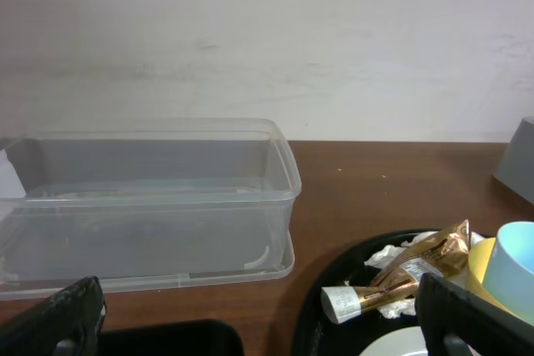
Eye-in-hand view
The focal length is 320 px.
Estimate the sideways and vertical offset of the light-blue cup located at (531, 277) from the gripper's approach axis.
right 187 mm; down 86 mm
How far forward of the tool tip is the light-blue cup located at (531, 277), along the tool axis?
98 mm
